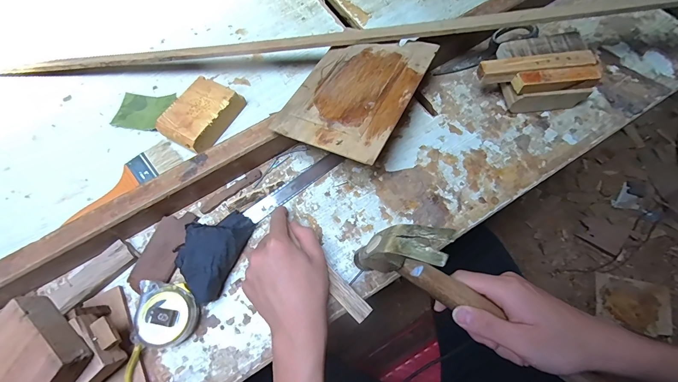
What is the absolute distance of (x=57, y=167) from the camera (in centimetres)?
49.4

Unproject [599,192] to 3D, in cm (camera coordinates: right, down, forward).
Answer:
(91.1, 0.5, 115.6)

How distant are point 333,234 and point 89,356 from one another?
0.285 metres

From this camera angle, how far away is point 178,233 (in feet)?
1.443

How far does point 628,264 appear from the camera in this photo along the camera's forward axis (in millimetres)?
1054

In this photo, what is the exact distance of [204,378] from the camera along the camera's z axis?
37.3cm

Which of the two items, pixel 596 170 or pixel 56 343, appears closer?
pixel 56 343

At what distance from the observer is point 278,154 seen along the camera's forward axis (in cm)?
48.2

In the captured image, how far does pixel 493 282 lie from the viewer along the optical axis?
31.2cm

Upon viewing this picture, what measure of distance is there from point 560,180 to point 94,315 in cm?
134.5

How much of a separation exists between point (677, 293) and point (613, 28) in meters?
0.965

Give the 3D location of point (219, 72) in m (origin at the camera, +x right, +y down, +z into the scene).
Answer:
(-0.200, -0.199, 0.555)

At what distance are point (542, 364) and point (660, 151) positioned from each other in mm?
1358

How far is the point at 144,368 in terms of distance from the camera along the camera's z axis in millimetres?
378

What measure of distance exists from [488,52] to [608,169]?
97.3 centimetres

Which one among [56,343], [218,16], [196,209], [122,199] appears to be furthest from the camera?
[218,16]

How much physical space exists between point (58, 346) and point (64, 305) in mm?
90

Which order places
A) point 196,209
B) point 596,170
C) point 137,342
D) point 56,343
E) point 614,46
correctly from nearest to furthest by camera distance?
1. point 56,343
2. point 137,342
3. point 196,209
4. point 614,46
5. point 596,170

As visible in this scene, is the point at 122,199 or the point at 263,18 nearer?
the point at 122,199

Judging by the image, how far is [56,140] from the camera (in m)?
0.513

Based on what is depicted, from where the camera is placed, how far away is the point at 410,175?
458 millimetres

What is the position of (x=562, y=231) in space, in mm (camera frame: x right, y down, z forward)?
(764, 137, 1129)

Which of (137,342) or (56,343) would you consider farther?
(137,342)
